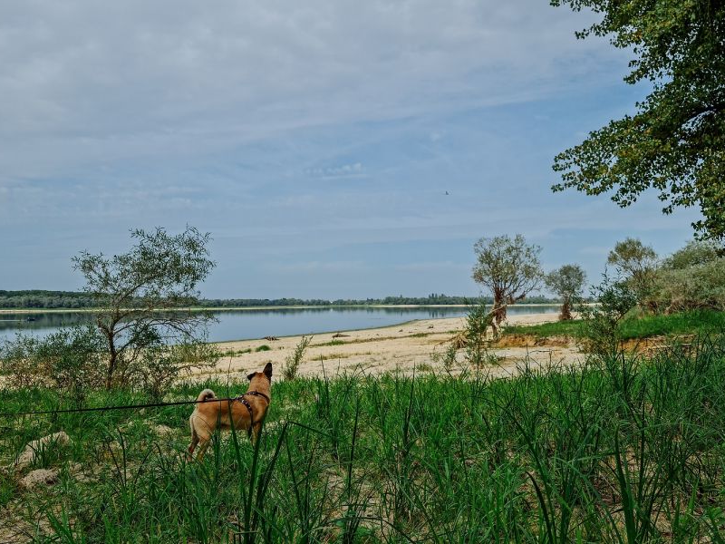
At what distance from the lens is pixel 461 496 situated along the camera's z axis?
122 inches

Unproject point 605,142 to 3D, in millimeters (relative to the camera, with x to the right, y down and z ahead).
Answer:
(7757, -4118, 16953)

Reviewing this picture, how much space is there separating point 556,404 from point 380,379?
4872mm

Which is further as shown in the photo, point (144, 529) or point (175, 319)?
point (175, 319)

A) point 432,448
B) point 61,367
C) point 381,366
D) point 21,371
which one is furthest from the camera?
point 381,366

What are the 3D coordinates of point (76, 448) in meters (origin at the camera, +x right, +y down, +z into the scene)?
(-2.89, 1.78, 5.27)

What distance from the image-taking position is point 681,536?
2.62 metres

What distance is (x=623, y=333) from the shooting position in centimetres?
1933

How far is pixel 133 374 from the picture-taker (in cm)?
1241

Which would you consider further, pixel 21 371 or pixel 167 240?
pixel 21 371

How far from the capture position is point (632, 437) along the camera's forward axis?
3900 millimetres

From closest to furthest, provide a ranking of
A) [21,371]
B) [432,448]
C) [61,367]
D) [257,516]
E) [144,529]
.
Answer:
[257,516] → [144,529] → [432,448] → [61,367] → [21,371]

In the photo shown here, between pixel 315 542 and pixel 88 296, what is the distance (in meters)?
12.5

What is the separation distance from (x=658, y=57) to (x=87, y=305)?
61.1 ft

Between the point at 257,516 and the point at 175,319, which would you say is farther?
the point at 175,319

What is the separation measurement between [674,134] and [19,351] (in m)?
21.6

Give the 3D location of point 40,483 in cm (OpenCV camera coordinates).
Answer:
(-279, 183, 451)

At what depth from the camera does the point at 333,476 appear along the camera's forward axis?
4324 mm

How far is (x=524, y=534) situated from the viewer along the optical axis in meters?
2.72

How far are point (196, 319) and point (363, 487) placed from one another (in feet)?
33.8

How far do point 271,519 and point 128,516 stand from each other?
1085mm

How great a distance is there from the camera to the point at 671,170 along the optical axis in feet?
53.1

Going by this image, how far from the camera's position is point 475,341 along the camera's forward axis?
40.9ft
